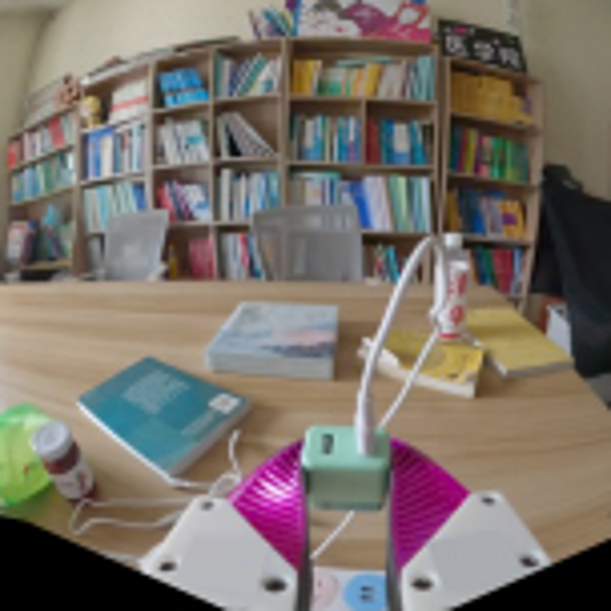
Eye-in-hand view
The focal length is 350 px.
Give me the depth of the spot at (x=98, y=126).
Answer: 174.3cm
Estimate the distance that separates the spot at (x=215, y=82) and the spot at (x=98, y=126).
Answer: 86.6cm
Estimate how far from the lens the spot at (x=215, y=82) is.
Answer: 158.8cm
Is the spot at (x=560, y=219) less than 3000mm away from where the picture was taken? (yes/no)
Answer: yes
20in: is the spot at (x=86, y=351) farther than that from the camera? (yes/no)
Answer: yes
